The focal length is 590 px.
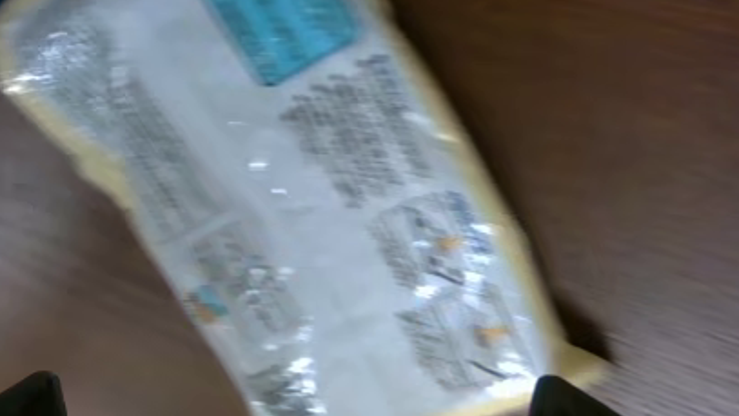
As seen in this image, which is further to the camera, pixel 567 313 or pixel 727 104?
pixel 567 313

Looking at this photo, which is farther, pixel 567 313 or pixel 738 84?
pixel 567 313

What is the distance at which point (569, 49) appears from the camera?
0.185 meters

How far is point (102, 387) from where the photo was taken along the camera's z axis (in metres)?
0.279

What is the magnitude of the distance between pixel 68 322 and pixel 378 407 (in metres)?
0.157

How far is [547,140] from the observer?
0.642ft

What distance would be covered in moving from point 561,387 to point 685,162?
0.410ft

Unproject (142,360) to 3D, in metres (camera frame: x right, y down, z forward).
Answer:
(-0.107, 0.072, 0.267)

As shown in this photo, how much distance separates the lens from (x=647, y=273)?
203 mm

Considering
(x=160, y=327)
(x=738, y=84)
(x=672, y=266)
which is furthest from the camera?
(x=160, y=327)

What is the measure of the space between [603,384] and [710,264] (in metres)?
0.055

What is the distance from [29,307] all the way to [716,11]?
30.0cm

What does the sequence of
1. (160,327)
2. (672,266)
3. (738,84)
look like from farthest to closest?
(160,327), (672,266), (738,84)

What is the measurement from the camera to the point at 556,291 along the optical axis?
21.2 cm

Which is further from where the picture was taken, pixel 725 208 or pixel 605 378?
pixel 605 378

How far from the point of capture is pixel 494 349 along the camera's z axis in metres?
0.206

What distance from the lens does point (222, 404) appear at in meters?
0.264

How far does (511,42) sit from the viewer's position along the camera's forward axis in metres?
0.188

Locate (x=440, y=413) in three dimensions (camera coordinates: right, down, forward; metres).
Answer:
(0.025, 0.075, 0.221)

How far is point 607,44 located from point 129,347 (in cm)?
23.1

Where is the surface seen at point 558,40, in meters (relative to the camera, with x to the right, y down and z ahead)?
(0.056, -0.051, 0.185)

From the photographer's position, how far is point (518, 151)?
0.199m

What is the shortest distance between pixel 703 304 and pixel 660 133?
2.29 inches
